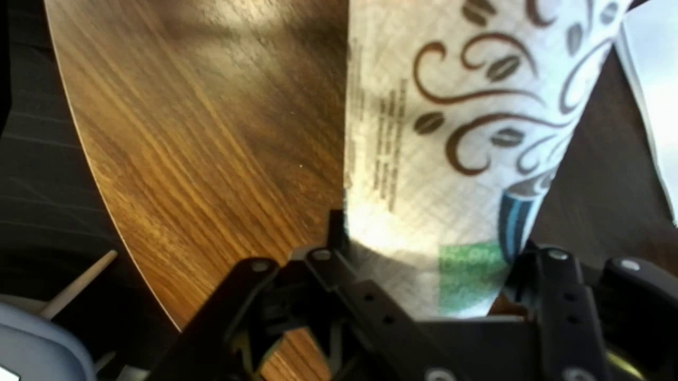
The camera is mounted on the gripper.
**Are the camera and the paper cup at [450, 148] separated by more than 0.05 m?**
Yes

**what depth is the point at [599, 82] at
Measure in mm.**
189 mm, roughly.

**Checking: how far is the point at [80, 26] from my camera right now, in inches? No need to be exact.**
About 7 in.

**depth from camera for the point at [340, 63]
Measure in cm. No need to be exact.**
About 18 cm.

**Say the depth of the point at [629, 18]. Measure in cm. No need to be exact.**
About 18 cm.

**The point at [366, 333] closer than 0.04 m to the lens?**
No

